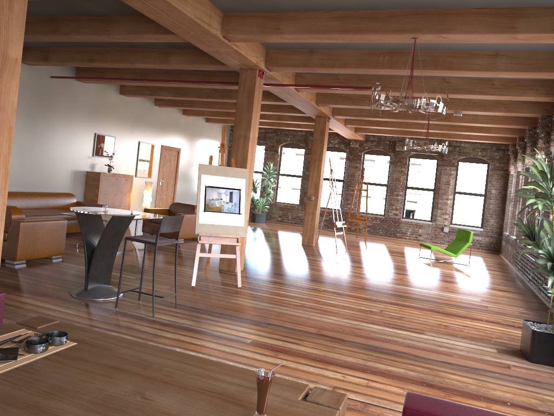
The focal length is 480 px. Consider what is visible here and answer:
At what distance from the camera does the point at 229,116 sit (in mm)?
13838

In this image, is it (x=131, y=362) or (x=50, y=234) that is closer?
(x=131, y=362)

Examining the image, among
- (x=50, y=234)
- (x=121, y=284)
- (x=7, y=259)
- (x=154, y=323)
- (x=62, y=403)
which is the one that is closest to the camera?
(x=62, y=403)

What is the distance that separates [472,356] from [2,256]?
5737 mm

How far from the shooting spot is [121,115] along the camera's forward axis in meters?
11.8

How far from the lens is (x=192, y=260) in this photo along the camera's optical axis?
25.7 feet

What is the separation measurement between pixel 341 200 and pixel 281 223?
2.23 m

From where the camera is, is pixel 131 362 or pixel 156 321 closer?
pixel 131 362

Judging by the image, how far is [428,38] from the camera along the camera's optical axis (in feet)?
16.7

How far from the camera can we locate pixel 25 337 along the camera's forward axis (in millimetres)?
2323

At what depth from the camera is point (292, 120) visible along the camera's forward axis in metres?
13.2

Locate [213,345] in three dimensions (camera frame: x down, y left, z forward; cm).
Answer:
(135, 54, 406)

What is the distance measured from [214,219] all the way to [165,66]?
3.05 meters

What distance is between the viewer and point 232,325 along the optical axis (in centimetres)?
465

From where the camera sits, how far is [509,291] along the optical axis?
8.22 m

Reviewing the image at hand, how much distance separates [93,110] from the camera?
10.9 m

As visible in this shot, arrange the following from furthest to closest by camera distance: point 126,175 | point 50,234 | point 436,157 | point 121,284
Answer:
point 436,157, point 126,175, point 50,234, point 121,284

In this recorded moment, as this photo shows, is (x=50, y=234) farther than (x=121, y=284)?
Yes

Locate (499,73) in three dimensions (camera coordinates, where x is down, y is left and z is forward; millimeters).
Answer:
(-1442, -2865, 6183)

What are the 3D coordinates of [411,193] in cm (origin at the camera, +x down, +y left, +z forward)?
(23, -436, 1547)

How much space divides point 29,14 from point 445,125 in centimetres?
924

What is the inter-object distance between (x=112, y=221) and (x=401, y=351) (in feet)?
10.3

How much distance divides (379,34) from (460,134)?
348 inches
